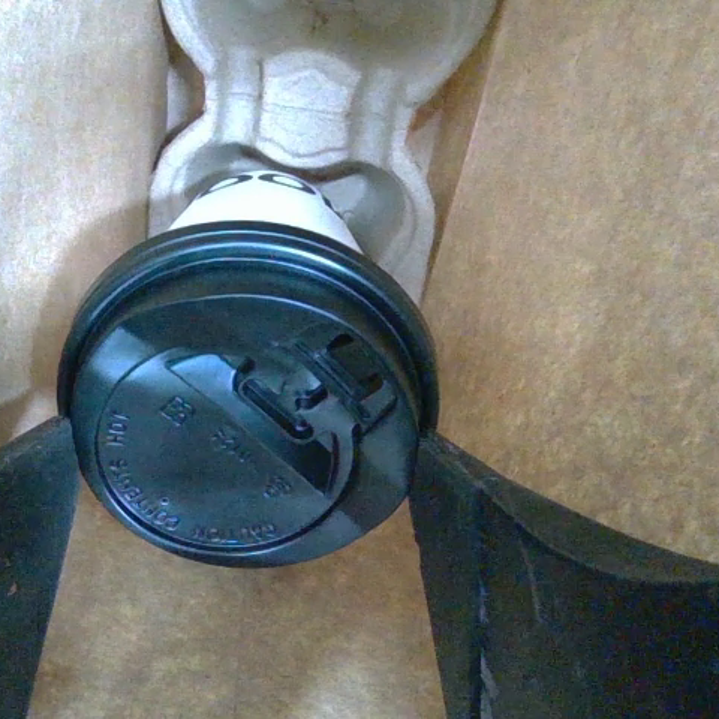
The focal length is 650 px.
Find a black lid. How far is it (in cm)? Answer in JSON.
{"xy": [249, 382], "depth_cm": 13.2}
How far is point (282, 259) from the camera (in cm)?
13.0
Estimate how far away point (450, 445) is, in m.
0.124
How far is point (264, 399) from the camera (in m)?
0.133
